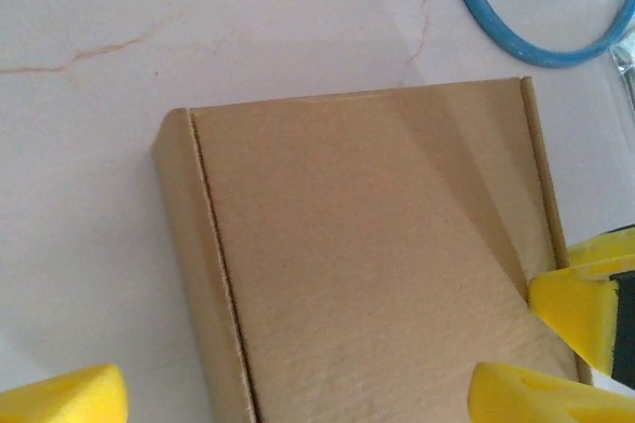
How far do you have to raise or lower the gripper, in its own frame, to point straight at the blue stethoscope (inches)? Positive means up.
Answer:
+2.2
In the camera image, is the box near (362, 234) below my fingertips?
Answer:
no
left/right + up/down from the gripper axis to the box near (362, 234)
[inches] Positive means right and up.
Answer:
(+0.9, +0.3)
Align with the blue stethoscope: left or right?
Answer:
right
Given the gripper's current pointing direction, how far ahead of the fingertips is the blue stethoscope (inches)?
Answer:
8.1
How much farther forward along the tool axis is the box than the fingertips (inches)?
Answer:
2.3
